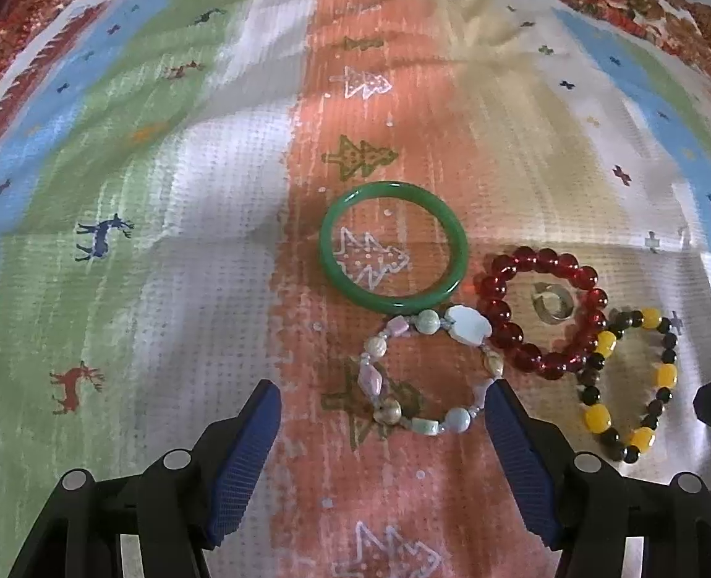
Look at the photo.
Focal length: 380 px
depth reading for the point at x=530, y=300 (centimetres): 17.5
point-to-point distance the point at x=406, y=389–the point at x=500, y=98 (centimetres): 22.5
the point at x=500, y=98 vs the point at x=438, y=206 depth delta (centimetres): 5.3
